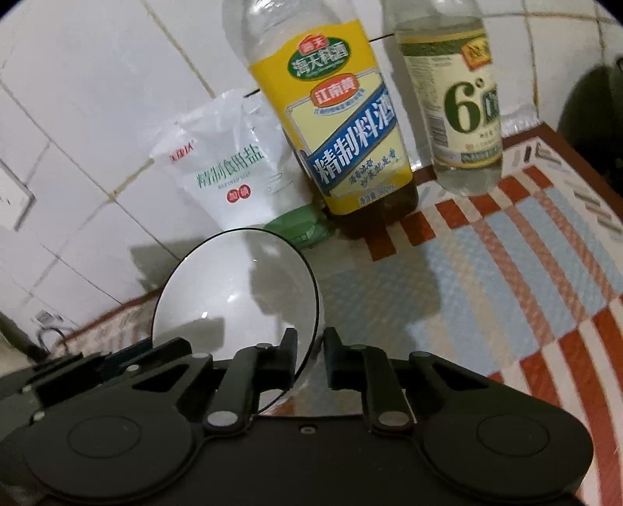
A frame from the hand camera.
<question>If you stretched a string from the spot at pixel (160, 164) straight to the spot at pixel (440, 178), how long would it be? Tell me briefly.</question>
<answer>Around 0.248 m.</answer>
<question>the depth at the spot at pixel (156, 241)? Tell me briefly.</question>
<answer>The depth is 0.302 m.</answer>
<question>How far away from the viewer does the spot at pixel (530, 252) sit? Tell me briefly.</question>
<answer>Looks like 0.165 m.</answer>
